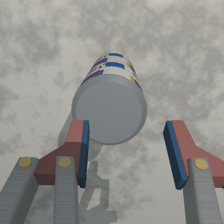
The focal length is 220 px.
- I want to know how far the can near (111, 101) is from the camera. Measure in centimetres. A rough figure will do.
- 14 cm
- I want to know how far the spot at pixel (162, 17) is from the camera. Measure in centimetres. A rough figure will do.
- 25 cm
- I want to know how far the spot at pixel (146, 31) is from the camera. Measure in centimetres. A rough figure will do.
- 25 cm
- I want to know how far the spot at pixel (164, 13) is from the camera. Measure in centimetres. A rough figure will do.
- 25 cm
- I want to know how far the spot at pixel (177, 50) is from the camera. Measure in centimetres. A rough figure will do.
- 26 cm
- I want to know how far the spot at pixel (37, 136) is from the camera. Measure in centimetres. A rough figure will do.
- 31 cm
